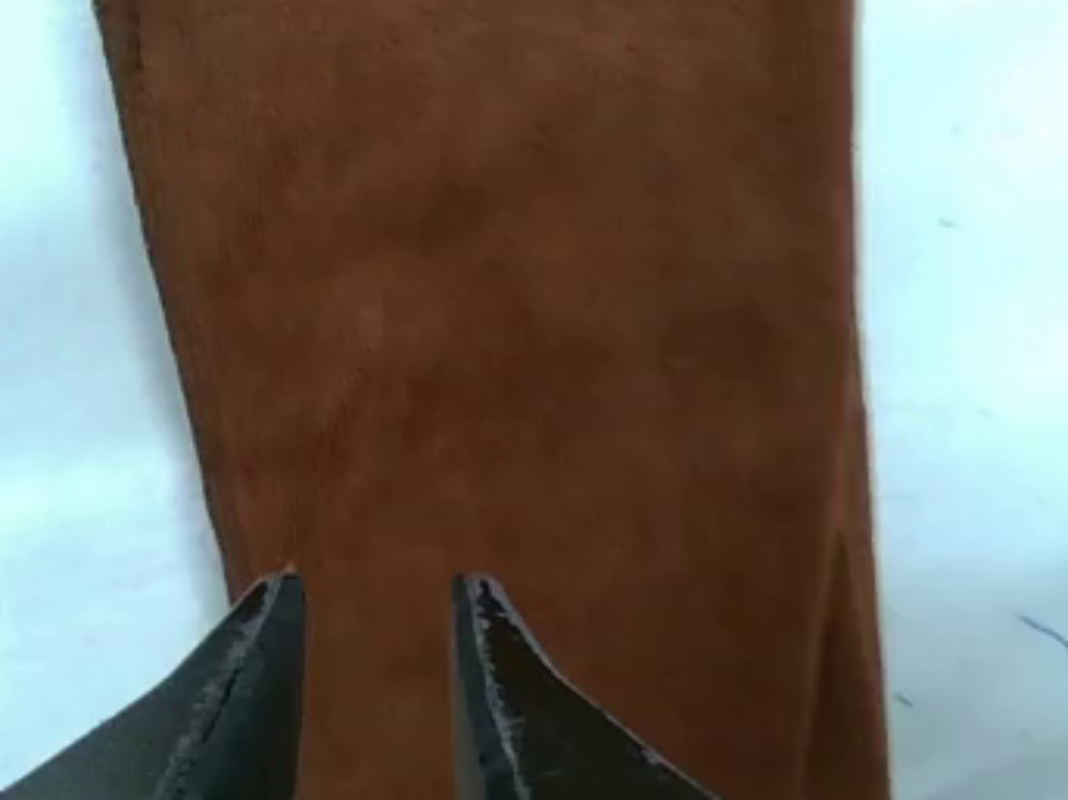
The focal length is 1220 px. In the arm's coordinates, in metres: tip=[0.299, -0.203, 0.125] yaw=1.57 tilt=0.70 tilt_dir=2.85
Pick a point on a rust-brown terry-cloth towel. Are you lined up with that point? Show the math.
Rust-brown terry-cloth towel: pixel (477, 51)
Spot straight below the gripper: (294, 442)
Offset right in the picture: about 0.039 m
Offset up in the picture: about 0.073 m
Picture right, in the arm's axes = (cos(yaw), sin(yaw)) = (cos(1.57), sin(1.57)) = (0.001, 1.000)
Picture up, in the arm's axes = (-sin(yaw), cos(yaw)) = (-1.000, 0.001)
Move = offset right * picture right + offset up * picture up = 0.039 * (0.001, 1.000) + 0.073 * (-1.000, 0.001) = (-0.073, 0.039) m
Goal = tip + move = (0.299, -0.203) + (-0.073, 0.039) = (0.226, -0.164) m
Length of the move = sqrt((-0.073)^2 + 0.039^2) = 0.083 m
Lined up (within 0.02 m)? 0.083 >= 0.02, so no
